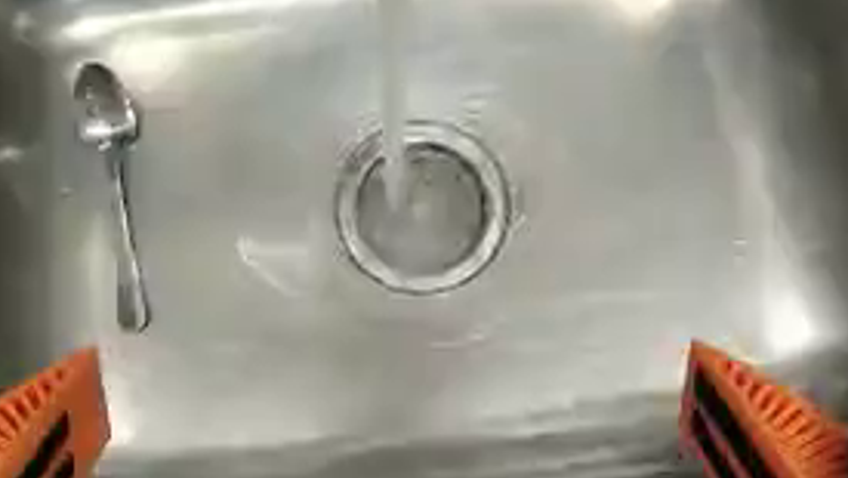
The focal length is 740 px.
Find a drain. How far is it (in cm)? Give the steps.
Pixel: (436, 242)
Endpoints: (337, 209), (510, 209)
Size in pixels = 510 - 337 = 173 px
Physical size ≈ 11.4 cm
Depth = focal length × physical size / size in pixels = 740 × 11.4 / 173 = 48.8 cm
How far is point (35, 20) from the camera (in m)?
0.454
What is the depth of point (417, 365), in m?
0.468
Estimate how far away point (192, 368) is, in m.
0.468
